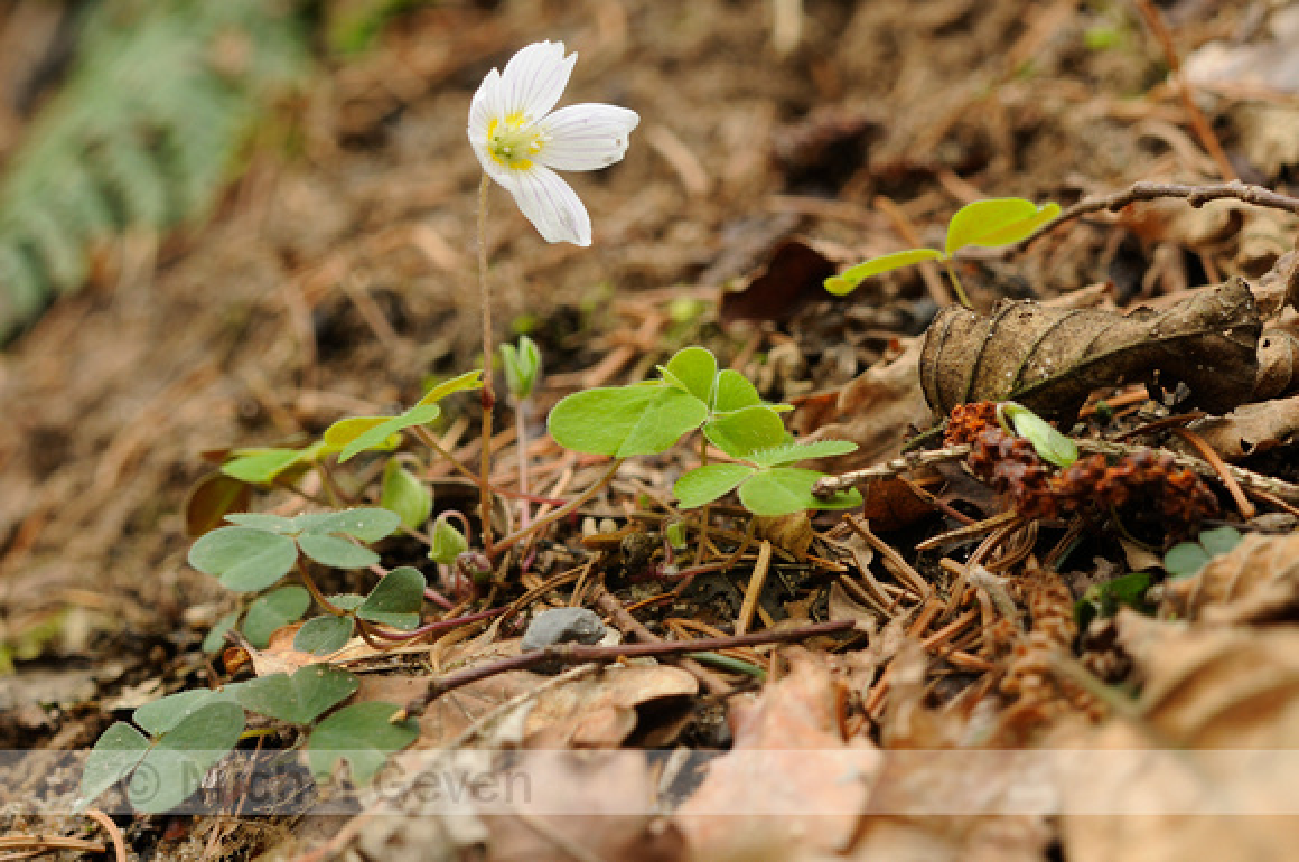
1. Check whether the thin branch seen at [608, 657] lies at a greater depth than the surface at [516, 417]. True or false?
false
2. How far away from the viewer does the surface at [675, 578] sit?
about 17.7 cm
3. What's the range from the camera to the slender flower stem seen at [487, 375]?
about 17.6 cm
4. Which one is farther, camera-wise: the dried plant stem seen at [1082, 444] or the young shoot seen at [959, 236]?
the young shoot
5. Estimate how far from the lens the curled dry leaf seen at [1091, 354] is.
about 16.2 cm
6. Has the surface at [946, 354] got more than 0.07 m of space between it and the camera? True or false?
true
